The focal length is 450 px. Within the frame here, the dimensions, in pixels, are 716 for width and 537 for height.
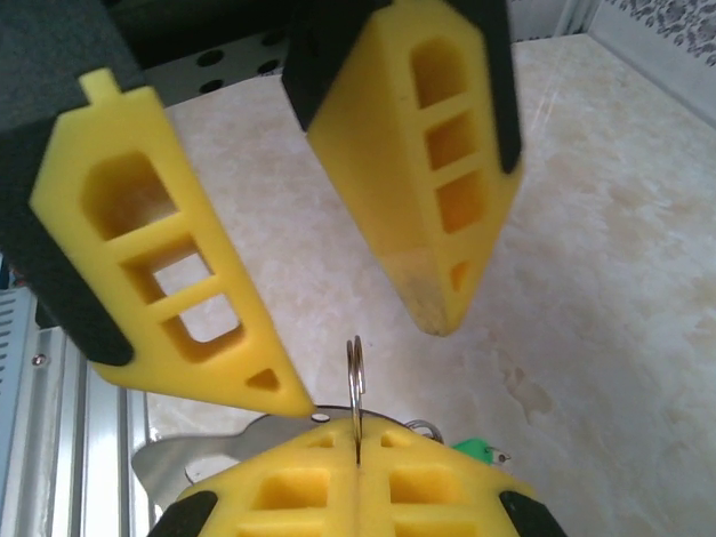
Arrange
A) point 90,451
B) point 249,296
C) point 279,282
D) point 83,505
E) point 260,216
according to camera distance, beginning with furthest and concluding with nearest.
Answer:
point 260,216 → point 279,282 → point 90,451 → point 83,505 → point 249,296

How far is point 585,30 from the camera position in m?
0.771

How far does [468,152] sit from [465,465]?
54 millimetres

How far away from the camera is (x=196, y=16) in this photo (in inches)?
3.37

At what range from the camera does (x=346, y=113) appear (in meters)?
0.091

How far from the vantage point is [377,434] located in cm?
8.2

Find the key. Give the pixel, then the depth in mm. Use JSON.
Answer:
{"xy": [481, 449], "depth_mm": 311}

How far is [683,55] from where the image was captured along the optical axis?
2.073 feet

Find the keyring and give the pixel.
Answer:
(355,376)

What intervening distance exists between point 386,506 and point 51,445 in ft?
1.128

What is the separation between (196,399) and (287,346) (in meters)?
0.293

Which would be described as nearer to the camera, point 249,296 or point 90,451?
point 249,296

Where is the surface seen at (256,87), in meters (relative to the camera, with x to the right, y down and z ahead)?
(-0.136, -0.242, 0.600)

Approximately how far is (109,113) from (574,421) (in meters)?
0.362

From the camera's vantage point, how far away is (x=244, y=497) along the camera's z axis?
0.205 feet

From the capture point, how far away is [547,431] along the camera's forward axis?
0.326 metres

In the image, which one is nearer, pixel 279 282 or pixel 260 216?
pixel 279 282

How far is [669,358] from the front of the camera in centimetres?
36.7

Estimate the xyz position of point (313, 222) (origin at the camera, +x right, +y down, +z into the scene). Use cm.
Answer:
(-4.5, -4.6, 44.9)
